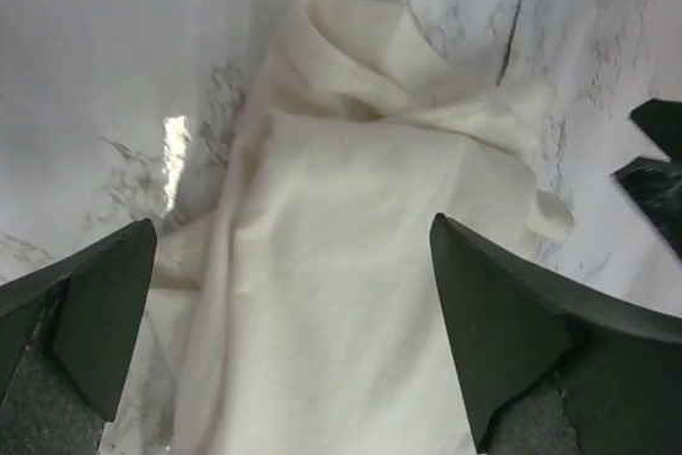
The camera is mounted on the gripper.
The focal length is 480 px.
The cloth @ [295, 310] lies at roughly 19.4 cm from the camera.
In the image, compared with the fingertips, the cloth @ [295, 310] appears lower.
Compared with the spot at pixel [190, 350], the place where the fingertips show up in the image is higher.
